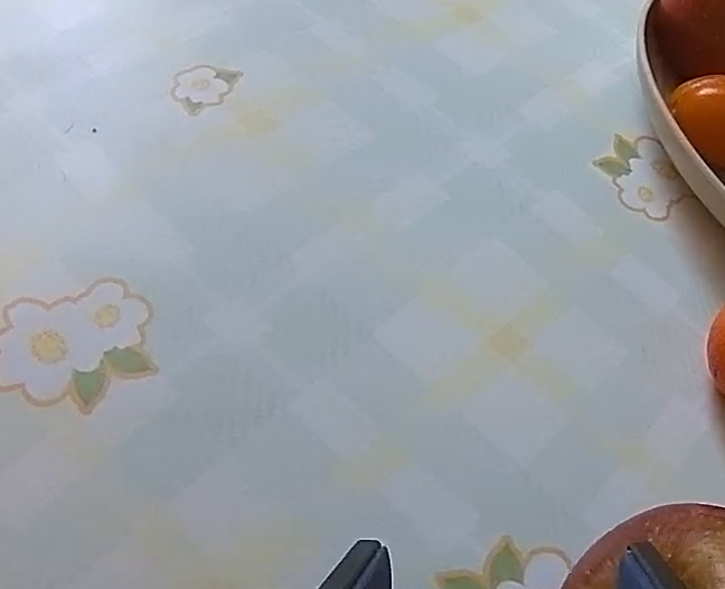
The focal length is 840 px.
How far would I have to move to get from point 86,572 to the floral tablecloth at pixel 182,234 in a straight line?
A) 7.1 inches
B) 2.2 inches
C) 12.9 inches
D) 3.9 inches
D
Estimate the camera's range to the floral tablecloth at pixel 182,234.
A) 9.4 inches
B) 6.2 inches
A
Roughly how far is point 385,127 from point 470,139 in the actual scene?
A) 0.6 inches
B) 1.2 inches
B
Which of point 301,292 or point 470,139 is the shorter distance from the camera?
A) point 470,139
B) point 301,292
B
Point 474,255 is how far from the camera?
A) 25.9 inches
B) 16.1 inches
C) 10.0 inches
C
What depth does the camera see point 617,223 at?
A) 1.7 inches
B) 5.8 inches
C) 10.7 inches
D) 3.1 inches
C
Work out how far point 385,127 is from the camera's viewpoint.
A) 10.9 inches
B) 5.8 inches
A
